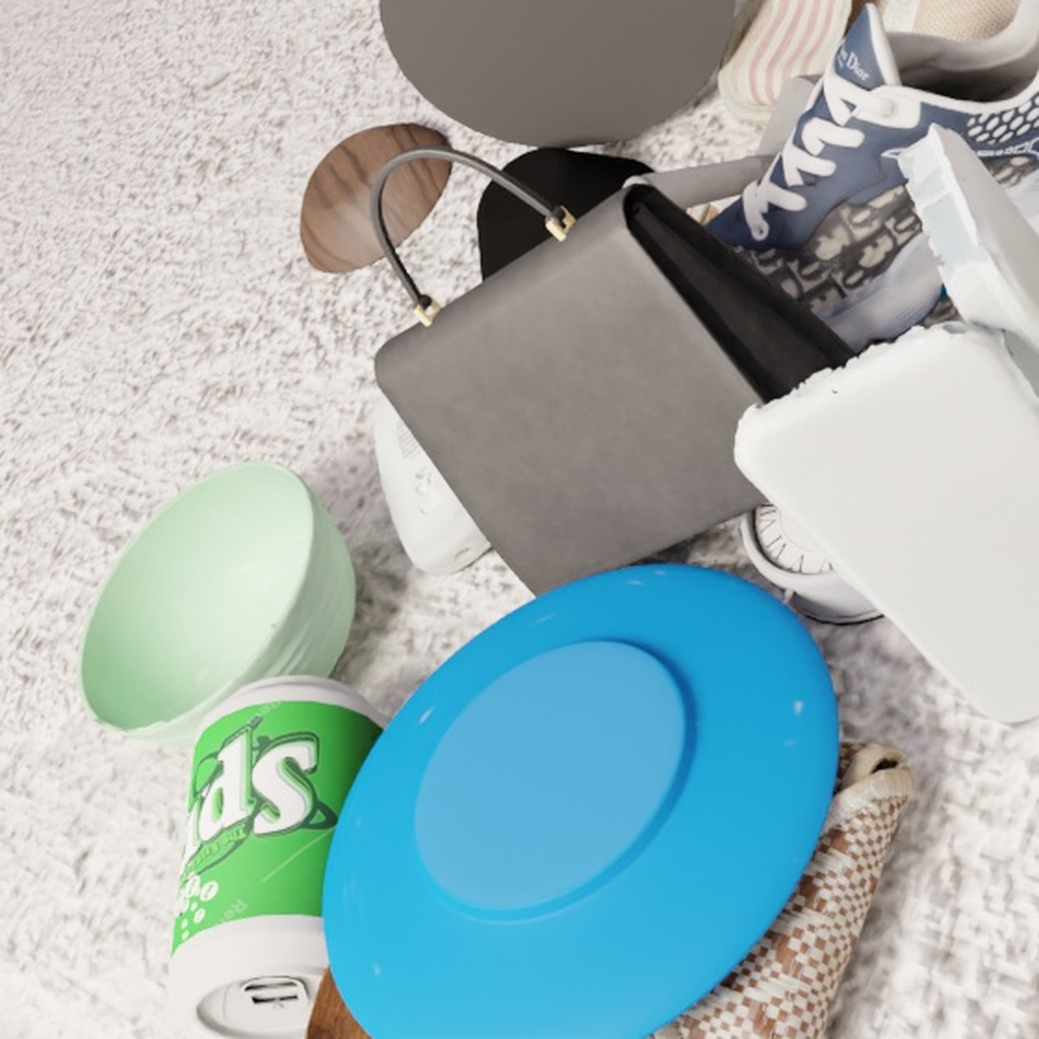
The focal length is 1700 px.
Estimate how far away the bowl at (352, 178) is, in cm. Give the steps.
Edge pixels: (441, 131), (310, 263)
Physical size ≈ 11.9 cm
Size in pixels = √((441 - 310)² + (263 - 131)²) = 186 px
Distance = focal length × physical size / size in pixels = 1700 × 11.9 / 186 = 108.8 cm
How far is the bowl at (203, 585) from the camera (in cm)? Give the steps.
Edge pixels: (92, 608), (356, 608)
Physical size ≈ 13.3 cm
Size in pixels = 356 - 92 = 264 px
Distance = focal length × physical size / size in pixels = 1700 × 13.3 / 264 = 85.6 cm
